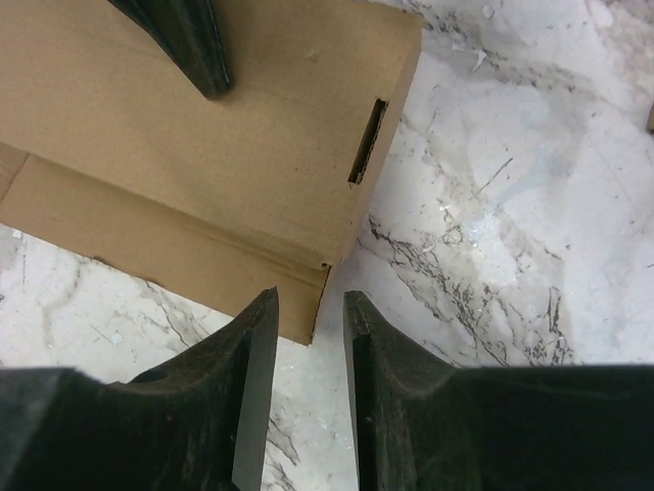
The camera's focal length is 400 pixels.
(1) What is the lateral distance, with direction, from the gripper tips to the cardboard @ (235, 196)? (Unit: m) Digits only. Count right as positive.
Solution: -0.027
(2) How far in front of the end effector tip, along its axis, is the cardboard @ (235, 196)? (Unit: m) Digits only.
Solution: 0.028
